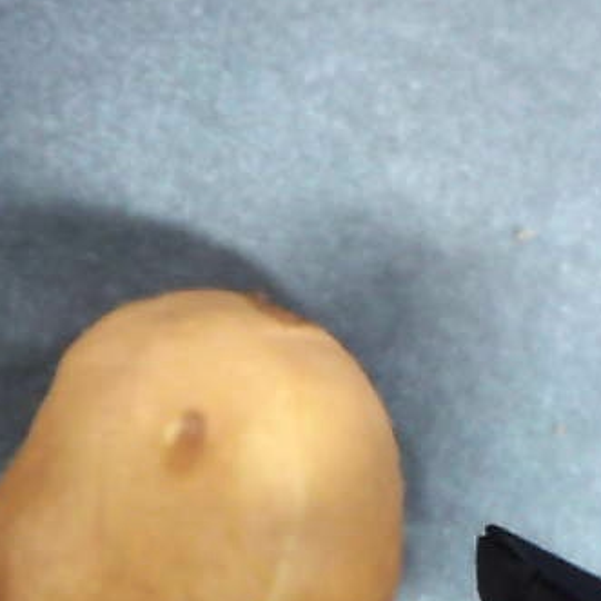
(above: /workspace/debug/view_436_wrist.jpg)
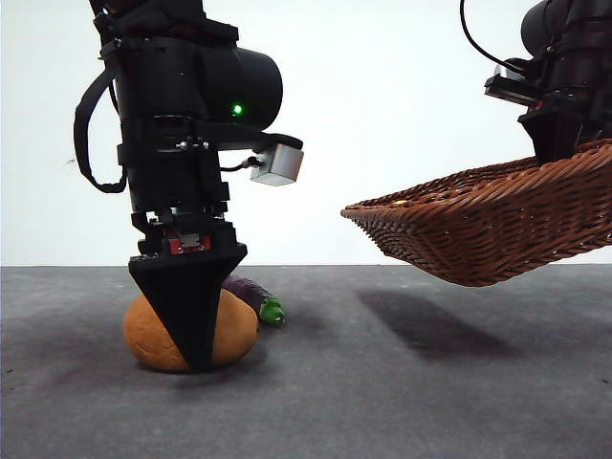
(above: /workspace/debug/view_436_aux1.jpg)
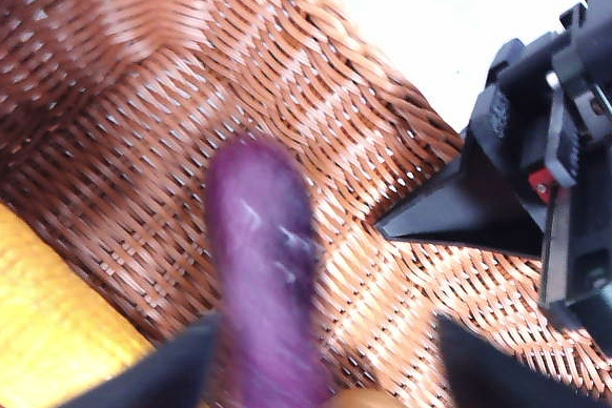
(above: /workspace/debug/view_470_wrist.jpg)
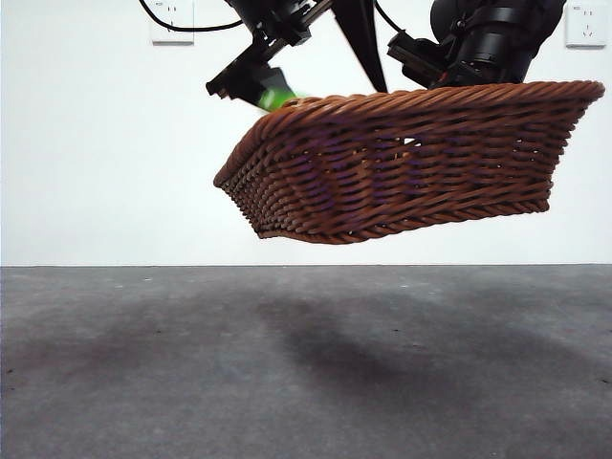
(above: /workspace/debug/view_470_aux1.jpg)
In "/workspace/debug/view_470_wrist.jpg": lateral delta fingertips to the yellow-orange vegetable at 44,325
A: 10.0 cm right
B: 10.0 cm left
B

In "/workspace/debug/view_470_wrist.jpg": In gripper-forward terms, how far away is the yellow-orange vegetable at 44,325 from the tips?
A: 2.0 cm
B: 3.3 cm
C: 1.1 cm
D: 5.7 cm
B

